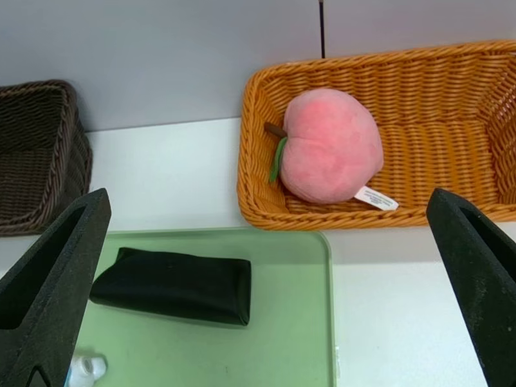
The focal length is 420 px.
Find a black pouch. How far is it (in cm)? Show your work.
Position in the image: (172, 284)
Edges: (168, 315), (175, 253)
Apparent size = sqrt((175 - 168)**2 + (315 - 253)**2) = 62 px
Actual size ~ 6.6 cm
Distance = focal length * actual size / apparent size = 420 * 6.6 / 62 = 44.7 cm
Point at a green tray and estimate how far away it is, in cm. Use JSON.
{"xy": [206, 380], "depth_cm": 42.8}
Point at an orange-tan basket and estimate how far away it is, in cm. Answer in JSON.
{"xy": [463, 102], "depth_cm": 45.9}
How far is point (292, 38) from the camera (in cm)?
44.0
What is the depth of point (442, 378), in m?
0.383
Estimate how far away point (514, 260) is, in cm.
9.1
